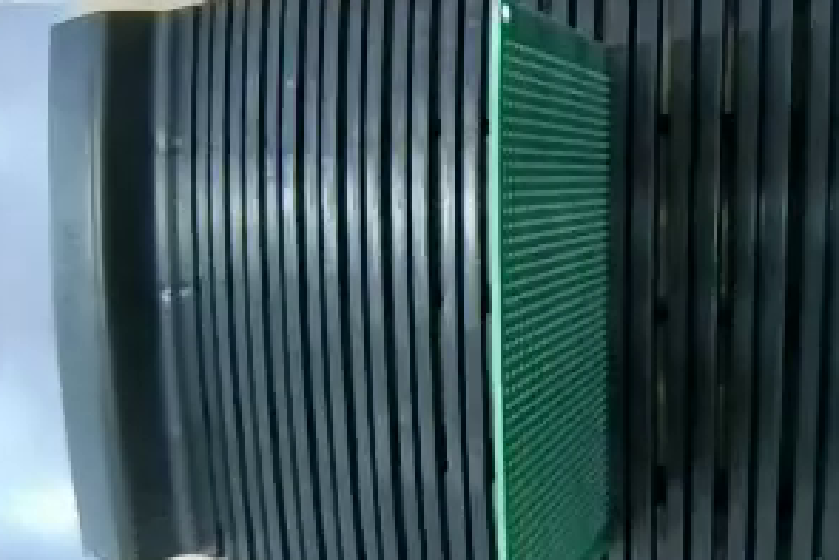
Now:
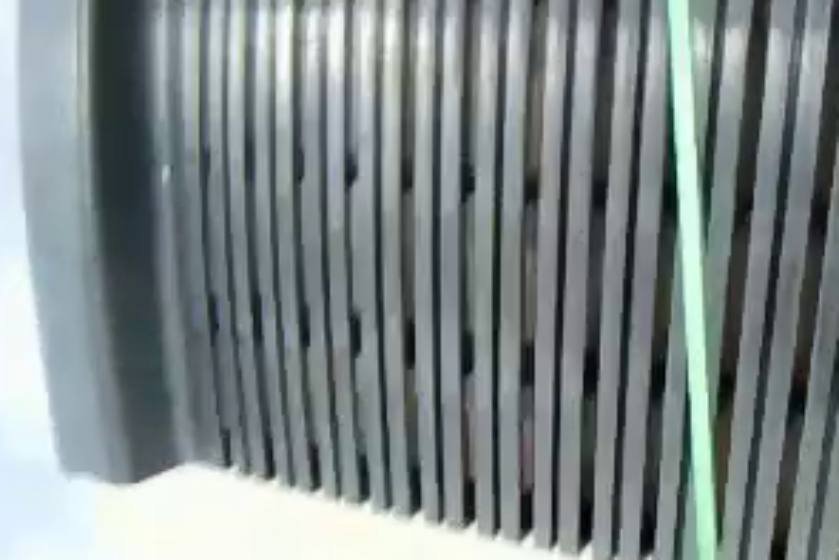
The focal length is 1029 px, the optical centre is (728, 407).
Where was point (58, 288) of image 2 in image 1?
[80, 391]
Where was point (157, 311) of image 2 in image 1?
[163, 414]
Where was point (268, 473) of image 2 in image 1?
[255, 559]
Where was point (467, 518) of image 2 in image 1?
out of view
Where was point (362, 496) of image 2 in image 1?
out of view
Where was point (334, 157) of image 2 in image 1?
[293, 278]
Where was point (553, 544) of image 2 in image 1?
out of view
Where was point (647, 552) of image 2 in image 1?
out of view
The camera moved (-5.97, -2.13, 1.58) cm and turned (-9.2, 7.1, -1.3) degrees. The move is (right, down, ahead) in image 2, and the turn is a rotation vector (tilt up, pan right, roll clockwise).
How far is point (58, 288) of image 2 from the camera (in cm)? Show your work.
Match in image 1: (80, 391)
Lens distortion: too large to triangulate
Estimated depth ≈ 23.8 cm
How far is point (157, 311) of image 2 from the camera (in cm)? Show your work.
Match in image 1: (163, 414)
Lens distortion: too large to triangulate
Estimated depth ≈ 25.5 cm
